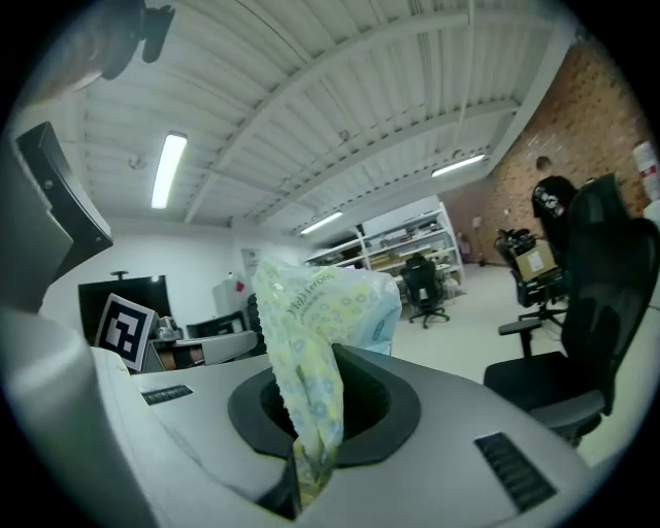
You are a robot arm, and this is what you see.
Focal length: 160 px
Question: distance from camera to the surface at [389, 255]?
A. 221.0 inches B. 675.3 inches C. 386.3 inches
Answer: A

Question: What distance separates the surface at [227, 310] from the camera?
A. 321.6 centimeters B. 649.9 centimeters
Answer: A

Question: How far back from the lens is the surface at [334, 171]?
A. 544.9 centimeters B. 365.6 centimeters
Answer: B

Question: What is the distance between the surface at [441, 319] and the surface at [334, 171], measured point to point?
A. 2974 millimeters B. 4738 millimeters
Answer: B

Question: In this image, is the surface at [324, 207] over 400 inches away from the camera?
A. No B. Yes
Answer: A

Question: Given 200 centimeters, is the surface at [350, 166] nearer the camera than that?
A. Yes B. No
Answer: B

